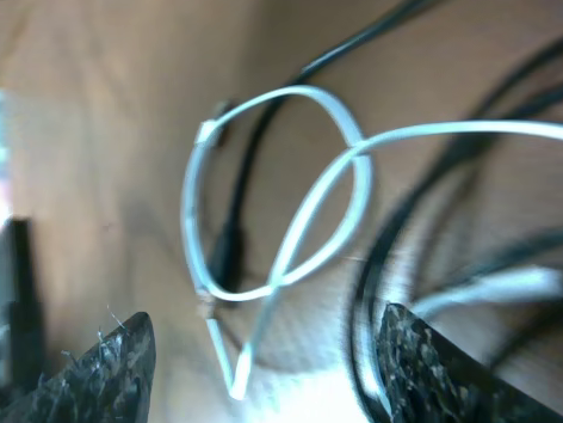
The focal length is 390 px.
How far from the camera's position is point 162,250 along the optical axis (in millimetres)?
230

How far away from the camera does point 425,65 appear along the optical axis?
142mm

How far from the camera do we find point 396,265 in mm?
137

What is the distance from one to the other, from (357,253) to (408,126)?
0.164ft

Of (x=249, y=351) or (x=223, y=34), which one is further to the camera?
(x=223, y=34)

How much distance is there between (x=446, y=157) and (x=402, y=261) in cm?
3.8

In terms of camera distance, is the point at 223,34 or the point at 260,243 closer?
the point at 260,243

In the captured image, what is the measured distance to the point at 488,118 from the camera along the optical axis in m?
0.13

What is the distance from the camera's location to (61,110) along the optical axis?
1.265 feet

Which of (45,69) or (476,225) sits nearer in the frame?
(476,225)

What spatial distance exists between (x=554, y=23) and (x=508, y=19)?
0.01 metres

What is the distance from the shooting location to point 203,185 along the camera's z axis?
0.21 m

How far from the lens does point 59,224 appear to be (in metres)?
0.34

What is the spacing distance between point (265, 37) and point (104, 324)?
214 mm

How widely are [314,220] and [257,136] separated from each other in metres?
0.06

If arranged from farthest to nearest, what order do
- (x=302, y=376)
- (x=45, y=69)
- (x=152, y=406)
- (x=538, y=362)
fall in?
(x=45, y=69), (x=152, y=406), (x=302, y=376), (x=538, y=362)

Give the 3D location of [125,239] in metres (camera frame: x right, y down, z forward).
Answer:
(-0.108, 0.019, 0.261)

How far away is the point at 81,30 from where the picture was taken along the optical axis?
1.261 ft

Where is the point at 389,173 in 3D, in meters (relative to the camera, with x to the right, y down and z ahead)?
(0.039, -0.014, 0.144)

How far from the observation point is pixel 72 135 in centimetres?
35.5

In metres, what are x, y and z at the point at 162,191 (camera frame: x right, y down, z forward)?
(-0.075, -0.012, 0.239)

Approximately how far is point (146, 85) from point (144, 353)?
23.3 centimetres

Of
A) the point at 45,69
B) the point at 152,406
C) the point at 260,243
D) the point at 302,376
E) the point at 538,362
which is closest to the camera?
the point at 538,362
